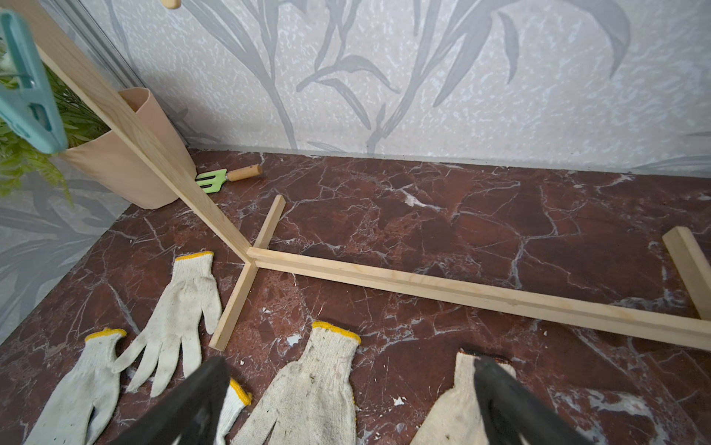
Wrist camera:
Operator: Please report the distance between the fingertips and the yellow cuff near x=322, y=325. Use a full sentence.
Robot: From the end effector fingertips to the yellow cuff near x=322, y=325 it is 0.270 m.
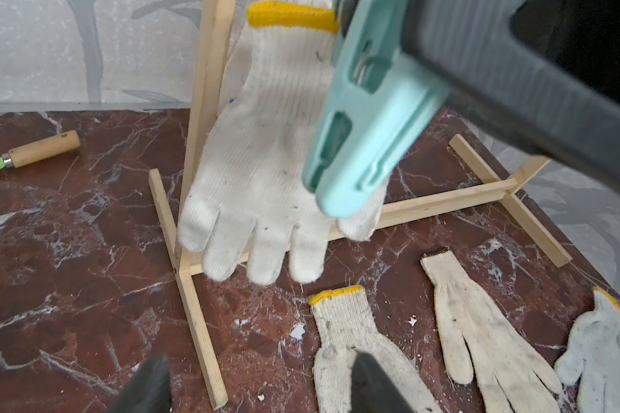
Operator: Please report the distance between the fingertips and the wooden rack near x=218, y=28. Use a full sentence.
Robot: From the end effector fingertips to the wooden rack it is 0.173 m.
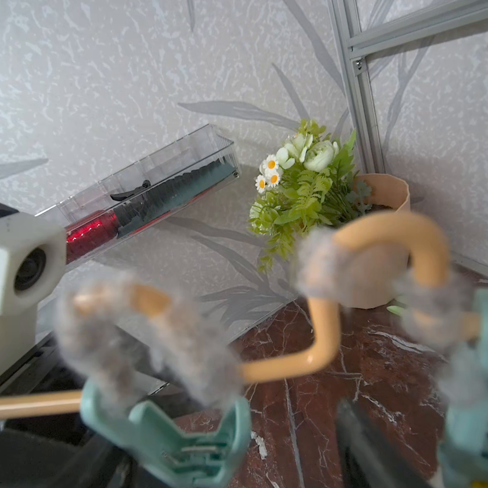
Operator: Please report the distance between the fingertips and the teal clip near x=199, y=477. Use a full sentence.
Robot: From the end effector fingertips to the teal clip near x=199, y=477 it is 0.022 m.
